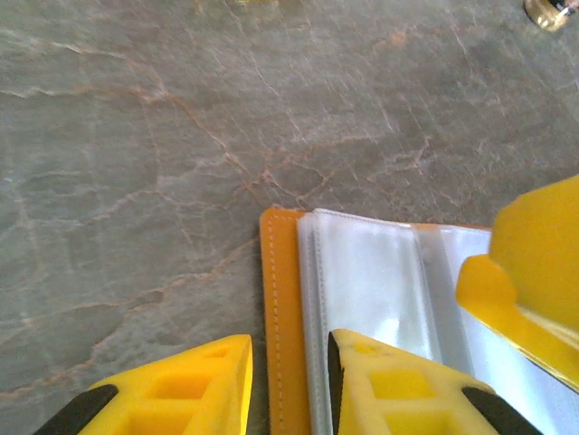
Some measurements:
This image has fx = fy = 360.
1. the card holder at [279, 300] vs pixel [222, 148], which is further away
Checking the card holder at [279, 300] against pixel [222, 148], the farther from the camera turns out to be pixel [222, 148].
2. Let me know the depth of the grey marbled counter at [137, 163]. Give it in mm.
The grey marbled counter at [137, 163] appears at a camera distance of 129mm.
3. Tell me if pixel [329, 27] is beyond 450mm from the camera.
no
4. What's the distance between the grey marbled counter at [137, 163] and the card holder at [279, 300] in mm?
The distance of the grey marbled counter at [137, 163] from the card holder at [279, 300] is about 71mm.
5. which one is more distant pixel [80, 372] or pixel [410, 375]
Of pixel [80, 372] and pixel [410, 375], the one sitting further away is pixel [80, 372].
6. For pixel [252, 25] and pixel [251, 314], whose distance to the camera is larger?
Comparing pixel [251, 314] and pixel [252, 25], the more distant object is pixel [252, 25].
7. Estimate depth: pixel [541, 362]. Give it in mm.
From the viewpoint of this photo, pixel [541, 362] is 96mm away.
